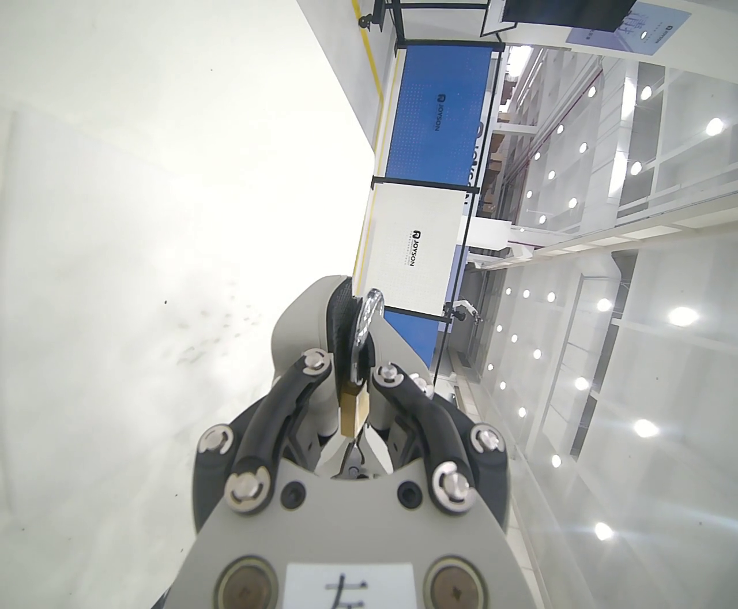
Operator: Does the gap between the lens and pixel (356, 162) exceed 0.79 ft? True or false?
Robot: True.
Operator: Please compute the straight-line distance between pixel (625, 408) and pixel (300, 74). (Unit: feet) Roughly is fine.
Robot: Roughly 16 ft.
Operator: Pixel (388, 262) and pixel (300, 74): which of them is farther from the lens?
Robot: Pixel (388, 262).
